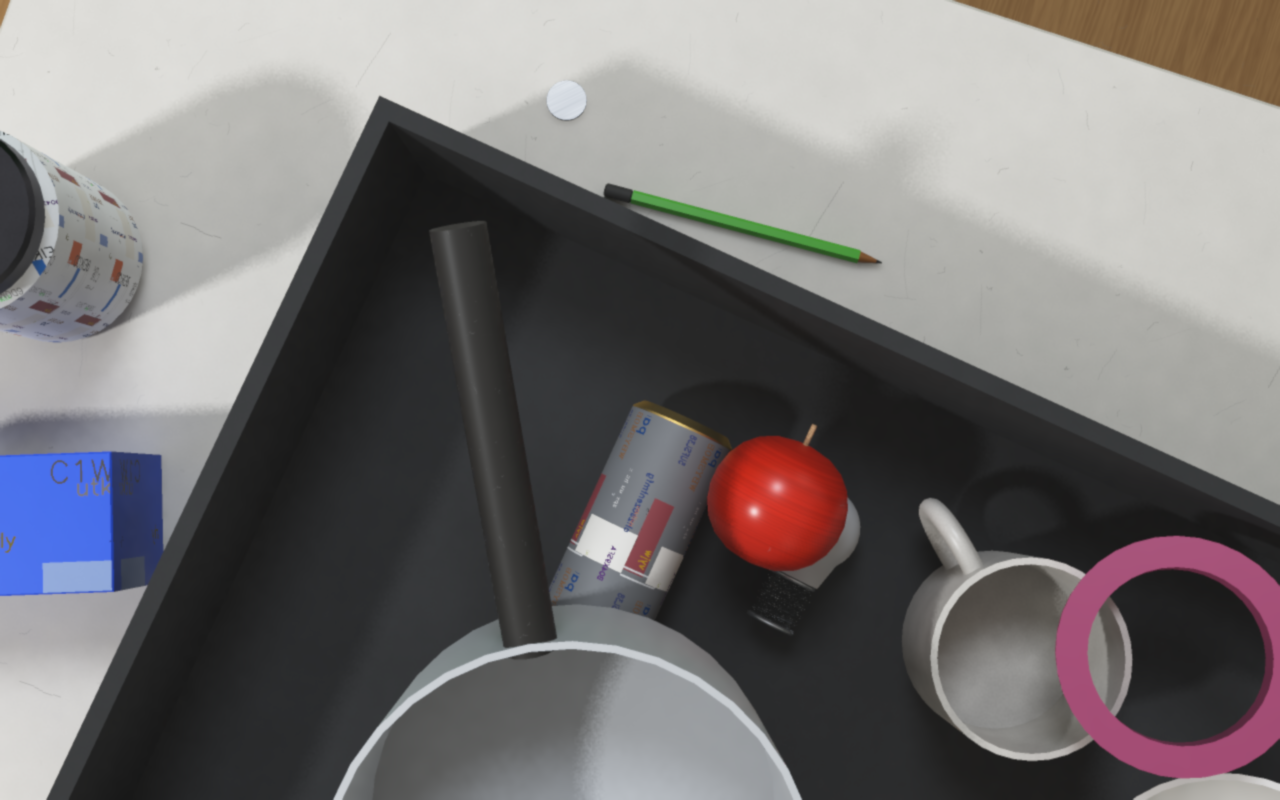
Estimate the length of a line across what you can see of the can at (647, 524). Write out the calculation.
Real span ≈ 5.2 cm
Endpoints: (590, 498), (689, 543)
Span in pixels = √((689 - 590)² + (543 - 498)²) = 109 px
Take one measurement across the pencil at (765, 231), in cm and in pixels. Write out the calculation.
Real span ≈ 14.5 cm
Endpoints: (604, 189), (881, 262)
Span in pixels = √((881 - 604)² + (262 - 189)²) = 286 px
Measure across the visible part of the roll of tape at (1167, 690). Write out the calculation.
Real span ≈ 10.2 cm
Endpoints: (1167, 537), (1167, 776)
Span in pixels = 776 - 537 = 239 px
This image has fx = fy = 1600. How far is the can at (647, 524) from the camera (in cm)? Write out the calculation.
Distance from the camera = focal length · real span / span in pixels = 1600 · 5.2 / 109 = 76.3 cm
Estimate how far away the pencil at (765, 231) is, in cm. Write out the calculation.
Distance from the camera = focal length · real span / span in pixels = 1600 · 14.5 / 286 = 81.1 cm
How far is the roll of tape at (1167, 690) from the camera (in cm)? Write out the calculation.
Distance from the camera = focal length · real span / span in pixels = 1600 · 10.2 / 239 = 68.3 cm
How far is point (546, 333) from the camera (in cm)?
80.9
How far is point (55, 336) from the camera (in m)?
0.782
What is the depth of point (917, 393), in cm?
78.9
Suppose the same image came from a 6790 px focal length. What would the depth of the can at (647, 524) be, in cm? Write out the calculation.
Distance from the camera = focal length · real span / span in pixels = 6790 · 5.2 / 109 = 323.9 cm
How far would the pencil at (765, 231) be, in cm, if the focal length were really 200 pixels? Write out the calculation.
Distance from the camera = focal length · real span / span in pixels = 200 · 14.5 / 286 = 10.1 cm
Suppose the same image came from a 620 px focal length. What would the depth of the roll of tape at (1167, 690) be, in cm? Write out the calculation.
Distance from the camera = focal length · real span / span in pixels = 620 · 10.2 / 239 = 26.5 cm
